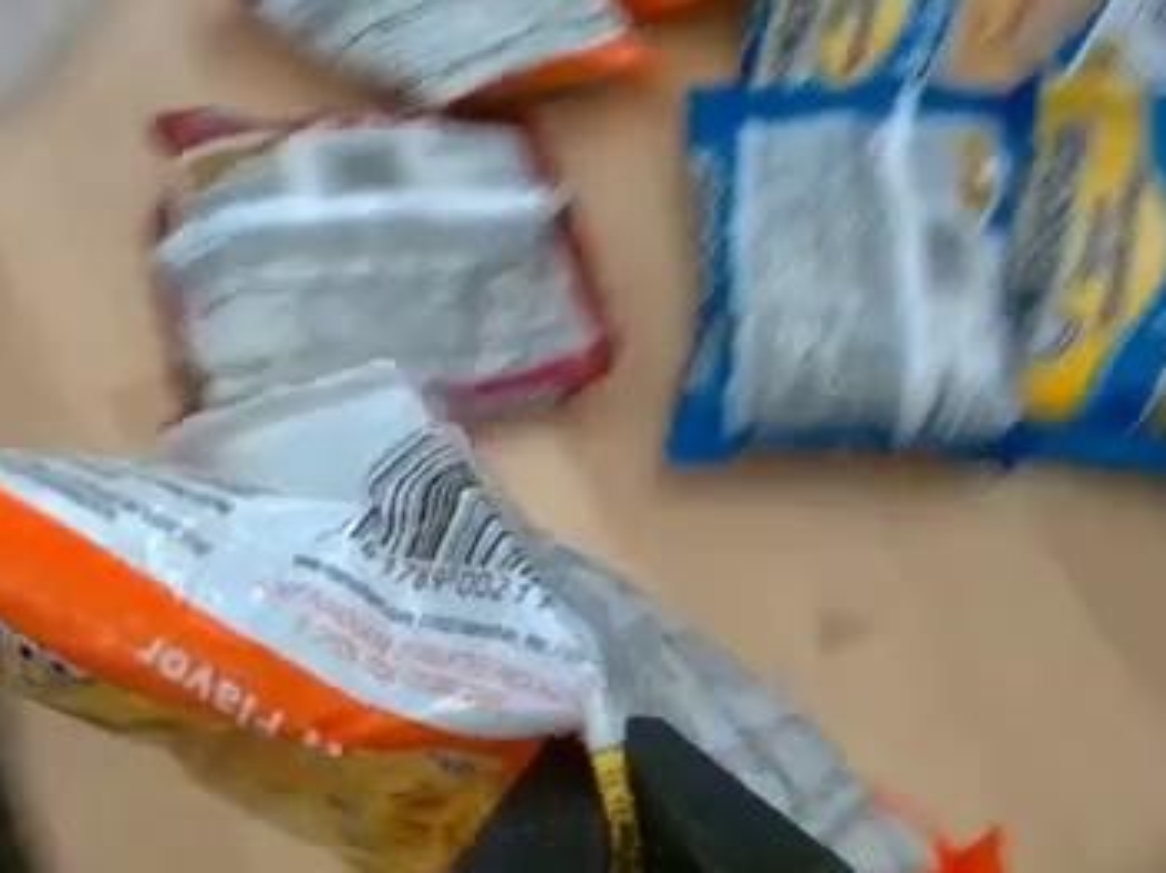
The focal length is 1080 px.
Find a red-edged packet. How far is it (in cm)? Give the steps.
Position in the image: (363, 230)
Edges: (153, 256), (588, 269)
Span in the image = √((588 - 153)² + (269 - 256)²) = 435 px
Physical span ≈ 14.0 cm
Depth = focal length · physical span / span in the image = 1080 · 14.0 / 435 = 34.8 cm
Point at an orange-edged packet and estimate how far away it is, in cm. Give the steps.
Position in the image: (453, 48)
Edges: (307, 51), (649, 51)
Span in the image = 649 - 307 = 342 px
Physical span ≈ 12.1 cm
Depth = focal length · physical span / span in the image = 1080 · 12.1 / 342 = 38.2 cm
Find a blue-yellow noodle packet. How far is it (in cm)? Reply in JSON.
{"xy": [1161, 234], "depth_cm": 35.7}
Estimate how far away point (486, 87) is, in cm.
37.1
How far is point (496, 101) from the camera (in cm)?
38.2
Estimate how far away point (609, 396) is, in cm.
36.3
